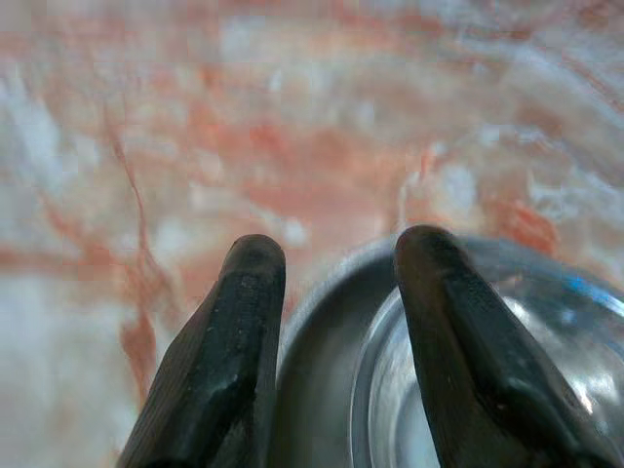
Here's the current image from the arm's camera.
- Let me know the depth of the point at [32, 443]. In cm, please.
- 14.5 cm
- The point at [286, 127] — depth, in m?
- 0.270 m
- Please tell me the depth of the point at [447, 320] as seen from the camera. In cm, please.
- 6.7 cm
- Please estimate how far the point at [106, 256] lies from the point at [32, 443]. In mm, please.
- 82 mm
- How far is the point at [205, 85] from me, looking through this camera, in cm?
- 28.6 cm
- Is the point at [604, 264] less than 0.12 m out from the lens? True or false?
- false
